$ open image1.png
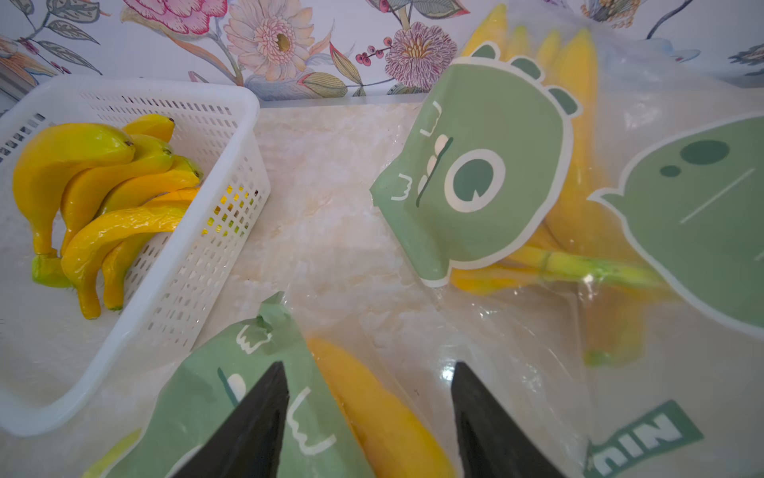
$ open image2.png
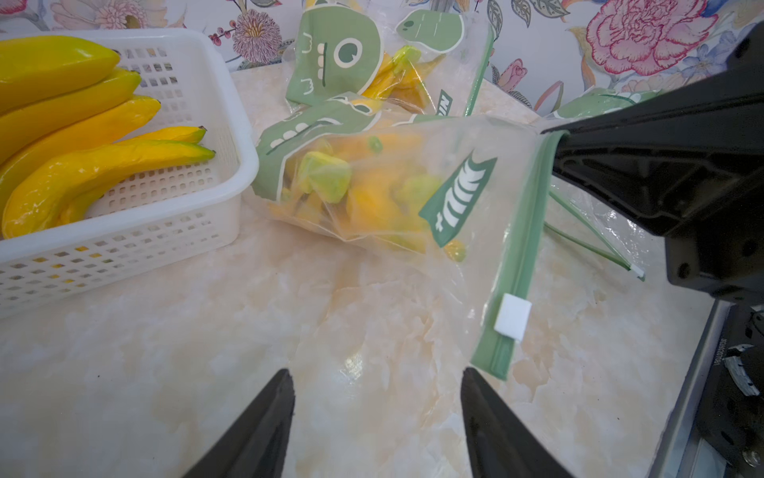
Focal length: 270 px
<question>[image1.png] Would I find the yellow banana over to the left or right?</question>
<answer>left</answer>
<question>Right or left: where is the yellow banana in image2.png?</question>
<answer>left</answer>
